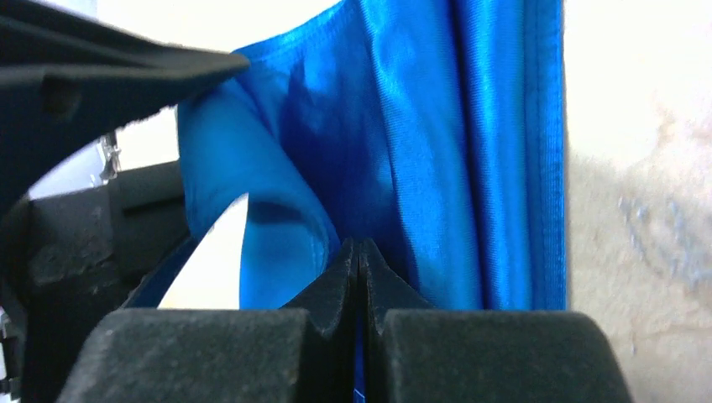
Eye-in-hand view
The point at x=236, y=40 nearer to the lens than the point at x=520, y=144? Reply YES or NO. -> NO.
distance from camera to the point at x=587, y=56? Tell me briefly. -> Estimated at 91mm.
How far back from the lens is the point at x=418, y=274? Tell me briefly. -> 110mm, roughly.
